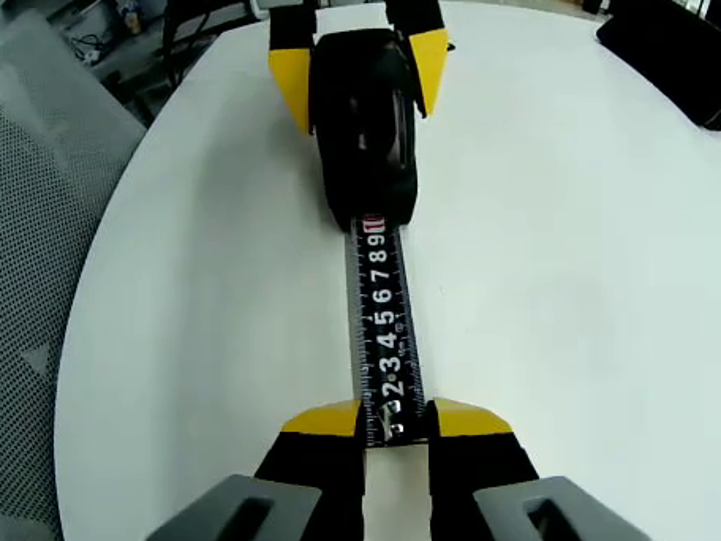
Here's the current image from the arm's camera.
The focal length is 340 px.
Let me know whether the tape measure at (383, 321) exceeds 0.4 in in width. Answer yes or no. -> Yes
